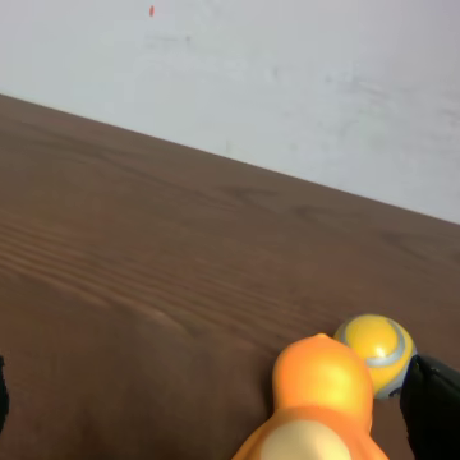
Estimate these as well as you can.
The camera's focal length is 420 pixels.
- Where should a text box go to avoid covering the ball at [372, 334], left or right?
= left
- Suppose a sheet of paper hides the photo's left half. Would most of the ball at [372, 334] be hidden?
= no
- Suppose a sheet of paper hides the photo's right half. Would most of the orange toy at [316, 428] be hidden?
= yes
